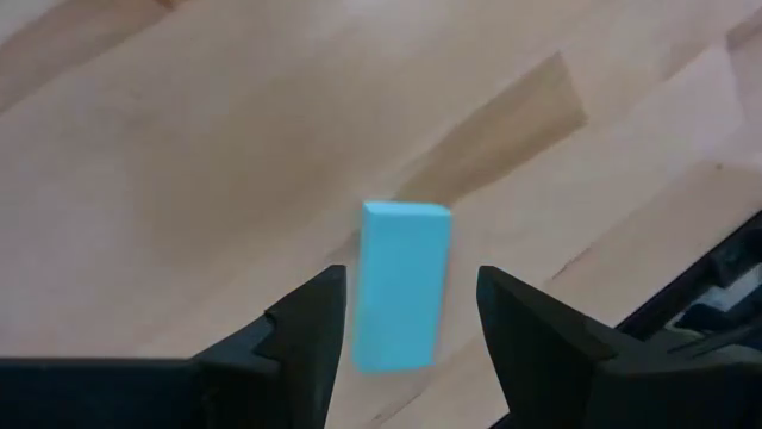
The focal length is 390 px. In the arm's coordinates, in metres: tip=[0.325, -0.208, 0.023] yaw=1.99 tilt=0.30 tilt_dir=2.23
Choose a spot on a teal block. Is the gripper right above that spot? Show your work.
Teal block: at (404, 284)
Going straight down, the gripper lands at: (392, 254)
Error right in the picture: about 0.005 m
Error up in the picture: about -0.012 m
Picture right, in the arm's axes = (cos(yaw), sin(yaw)) = (cos(1.99), sin(1.99)) = (-0.407, 0.913)
Picture up, in the arm's axes = (-sin(yaw), cos(yaw)) = (-0.913, -0.407)
Move = error right * picture right + error up * picture up = 0.005 * (-0.407, 0.913) + (-0.012) * (-0.913, -0.407) = (0.009, 0.009) m
Goal = tip + move = (0.325, -0.208) + (0.009, 0.009) = (0.334, -0.199) m
Distance to move = sqrt(0.009^2 + 0.009^2) = 0.013 m
Lined up (within 0.02 m)? 0.013 < 0.02, so yes
